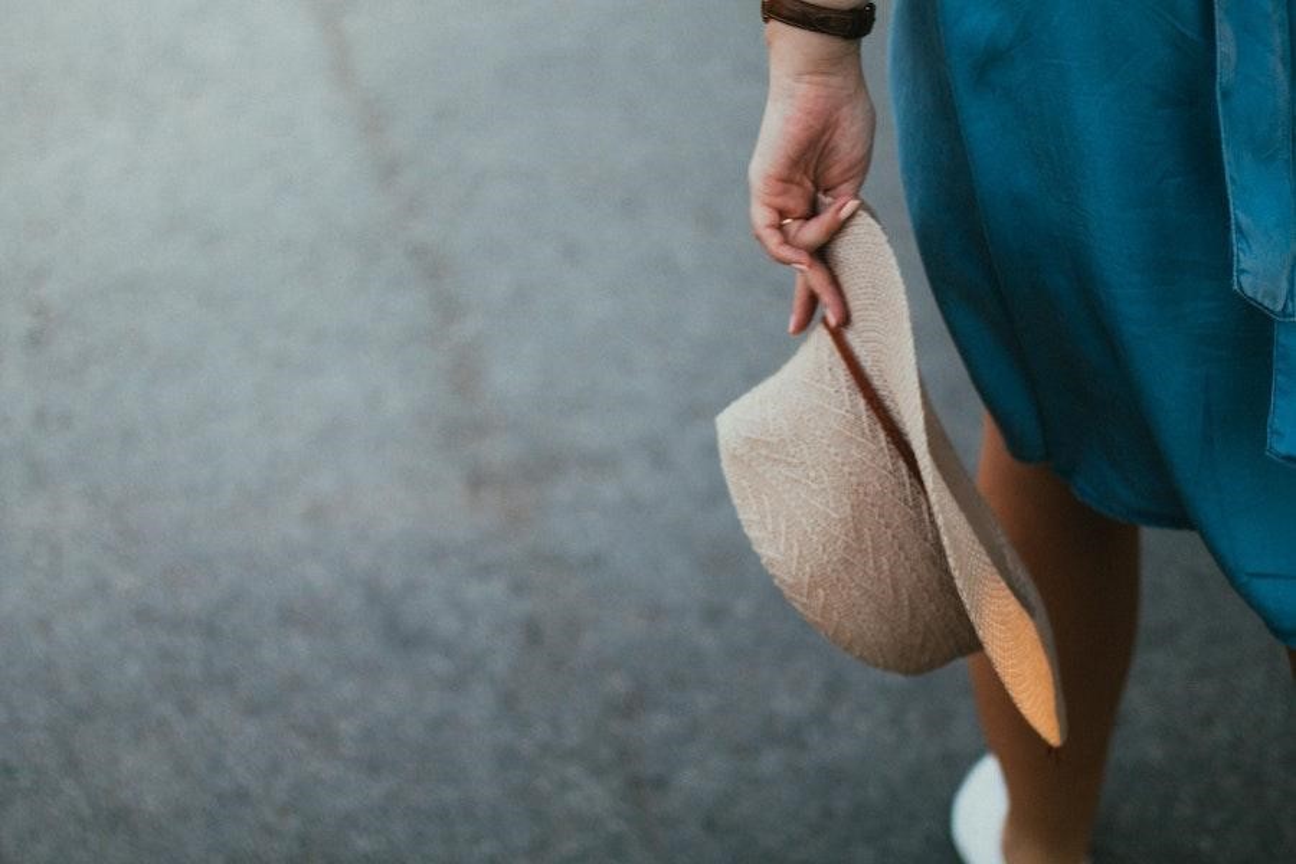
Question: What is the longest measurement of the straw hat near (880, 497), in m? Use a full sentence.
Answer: The true length of the straw hat near (880, 497), not its pixel size, is 0.32 m.

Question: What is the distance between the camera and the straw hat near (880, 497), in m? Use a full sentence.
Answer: From the viewpoint of this photo, the straw hat near (880, 497) is 1.43 m away.

